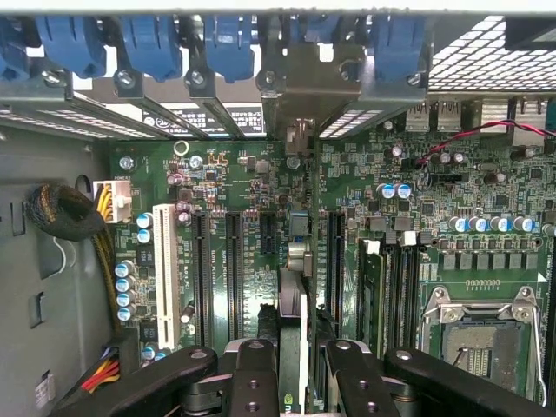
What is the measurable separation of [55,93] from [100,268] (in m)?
0.136

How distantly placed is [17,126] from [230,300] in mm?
140

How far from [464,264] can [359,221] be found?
0.227 feet

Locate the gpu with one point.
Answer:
(293,287)

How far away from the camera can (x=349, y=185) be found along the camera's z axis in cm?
20.8

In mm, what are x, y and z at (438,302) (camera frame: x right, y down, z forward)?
(102, 57, 216)

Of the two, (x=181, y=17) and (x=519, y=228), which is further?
(x=519, y=228)

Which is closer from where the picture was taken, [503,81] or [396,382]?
[396,382]

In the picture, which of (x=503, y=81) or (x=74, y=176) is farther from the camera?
(x=74, y=176)

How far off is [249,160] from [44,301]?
0.126 m

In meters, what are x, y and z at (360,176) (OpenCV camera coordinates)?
(0.051, -0.022, 0.207)

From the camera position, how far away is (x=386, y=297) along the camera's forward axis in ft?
0.700

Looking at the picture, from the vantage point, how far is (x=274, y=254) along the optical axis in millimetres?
212

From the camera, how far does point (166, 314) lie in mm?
204

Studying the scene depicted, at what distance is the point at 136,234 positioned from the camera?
0.682ft

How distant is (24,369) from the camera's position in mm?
146

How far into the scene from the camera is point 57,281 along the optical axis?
16.8cm

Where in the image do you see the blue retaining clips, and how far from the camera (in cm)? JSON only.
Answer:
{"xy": [157, 43], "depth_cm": 8.2}

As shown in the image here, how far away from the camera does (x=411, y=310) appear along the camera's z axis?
214 millimetres
